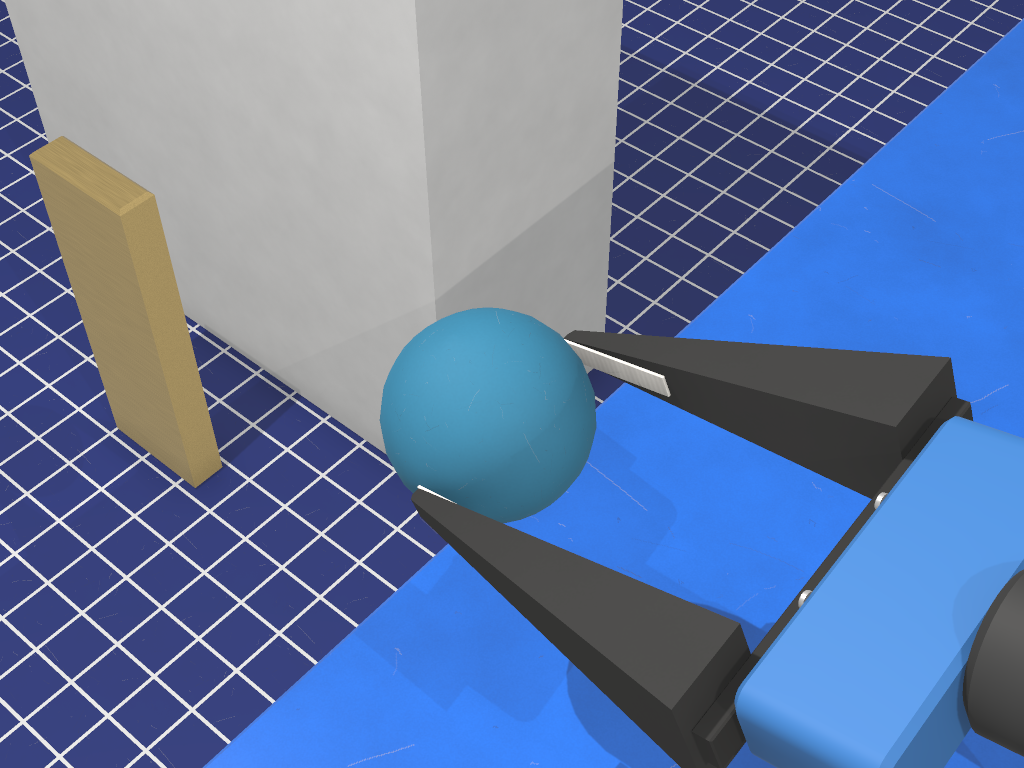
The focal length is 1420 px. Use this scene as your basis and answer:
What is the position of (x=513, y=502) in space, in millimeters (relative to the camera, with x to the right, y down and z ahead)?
(0, 35, 419)

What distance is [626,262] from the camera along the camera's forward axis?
1754 mm

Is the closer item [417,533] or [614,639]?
[614,639]

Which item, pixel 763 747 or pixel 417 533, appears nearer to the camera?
pixel 763 747

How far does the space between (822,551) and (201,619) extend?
38.39 inches

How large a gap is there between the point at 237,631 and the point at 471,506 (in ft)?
3.382

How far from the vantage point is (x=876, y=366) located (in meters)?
0.379

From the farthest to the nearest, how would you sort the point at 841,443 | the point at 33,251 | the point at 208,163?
the point at 33,251 > the point at 208,163 > the point at 841,443

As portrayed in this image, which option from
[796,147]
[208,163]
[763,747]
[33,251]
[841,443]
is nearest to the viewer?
[763,747]

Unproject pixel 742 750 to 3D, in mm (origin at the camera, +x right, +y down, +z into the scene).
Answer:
(79, 126, 488)

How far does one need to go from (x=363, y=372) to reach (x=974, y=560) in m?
1.168

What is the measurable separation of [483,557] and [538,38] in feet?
2.941

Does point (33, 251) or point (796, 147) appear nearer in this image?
point (33, 251)

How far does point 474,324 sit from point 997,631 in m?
0.177

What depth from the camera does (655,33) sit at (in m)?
2.091

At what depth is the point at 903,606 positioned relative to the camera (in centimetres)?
32.7

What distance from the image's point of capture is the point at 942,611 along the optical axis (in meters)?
0.323

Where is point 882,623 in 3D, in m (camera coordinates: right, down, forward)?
(0.085, 0.055, 0.326)

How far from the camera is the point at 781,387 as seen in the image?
1.274ft

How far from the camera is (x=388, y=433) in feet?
1.395

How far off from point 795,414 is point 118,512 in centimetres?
122.0

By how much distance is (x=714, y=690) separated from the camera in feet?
1.092

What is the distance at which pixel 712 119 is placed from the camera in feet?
6.393
